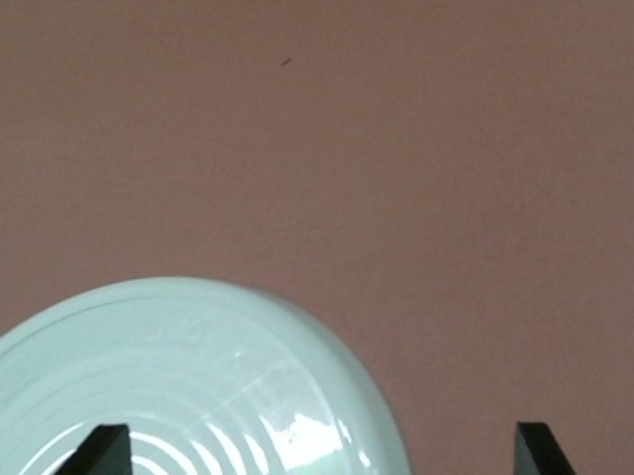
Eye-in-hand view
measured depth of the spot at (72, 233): 28 centimeters
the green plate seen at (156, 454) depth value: 21 centimeters
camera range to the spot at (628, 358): 21 centimeters
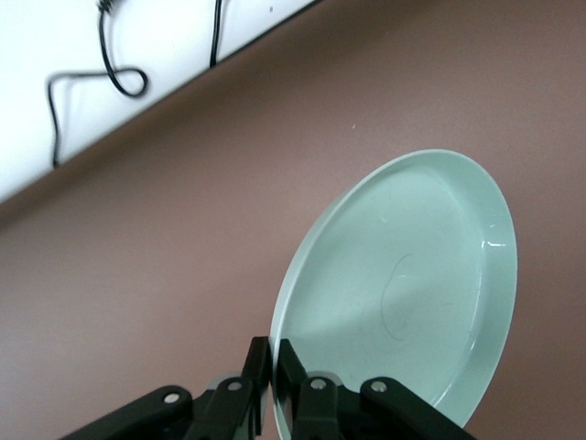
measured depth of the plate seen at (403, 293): 18 centimeters
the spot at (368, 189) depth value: 16 centimeters
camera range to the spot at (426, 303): 19 centimeters
